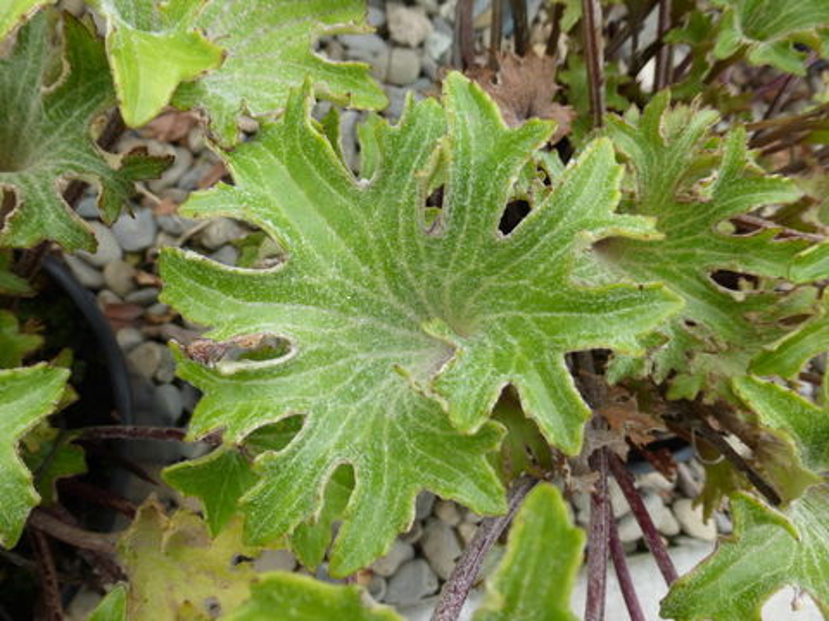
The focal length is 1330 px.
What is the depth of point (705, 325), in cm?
42.6
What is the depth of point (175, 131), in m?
0.598
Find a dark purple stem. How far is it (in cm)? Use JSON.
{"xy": [643, 520], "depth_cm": 46.2}
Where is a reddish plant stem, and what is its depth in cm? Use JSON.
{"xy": [140, 433], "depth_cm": 45.0}
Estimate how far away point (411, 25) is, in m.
0.638
